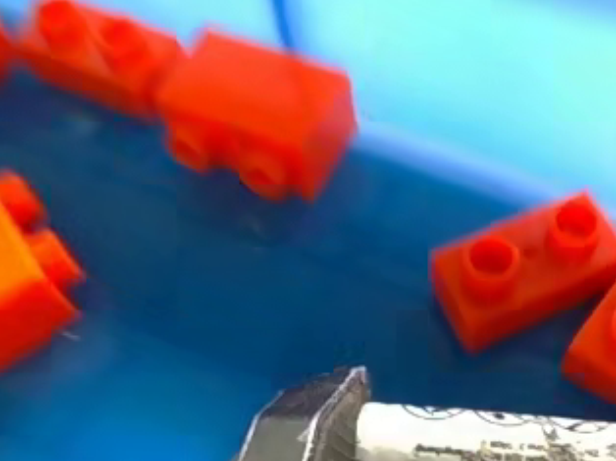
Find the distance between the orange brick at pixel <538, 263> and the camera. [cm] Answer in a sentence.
The camera depth at the orange brick at pixel <538, 263> is 13.6 cm.

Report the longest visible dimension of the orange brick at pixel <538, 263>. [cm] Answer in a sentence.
End to end, the orange brick at pixel <538, 263> spans about 3.3 cm.

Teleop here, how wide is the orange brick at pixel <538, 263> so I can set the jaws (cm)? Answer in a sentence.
The orange brick at pixel <538, 263> is approximately 1.9 cm in width.

